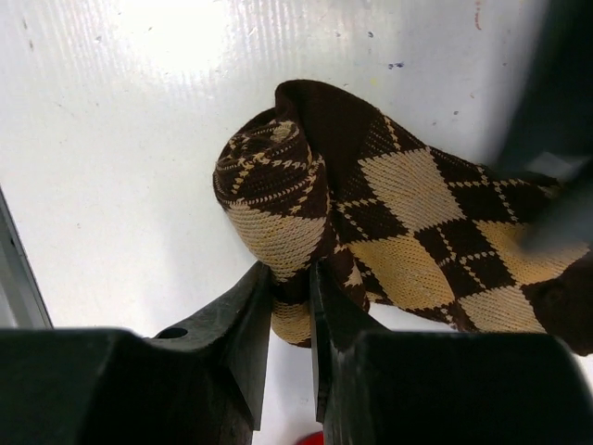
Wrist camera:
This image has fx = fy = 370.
The camera is separated from the surface at [536, 243] by 15.7 centimetres.
The estimated depth of the surface at [307, 361] from the camera is 19.0 centimetres.
The camera is separated from the surface at [505, 47] by 15.0 centimetres.
The depth of the surface at [74, 314] is 18.0 centimetres.
The surface at [172, 19] sits 14.5 centimetres from the camera.
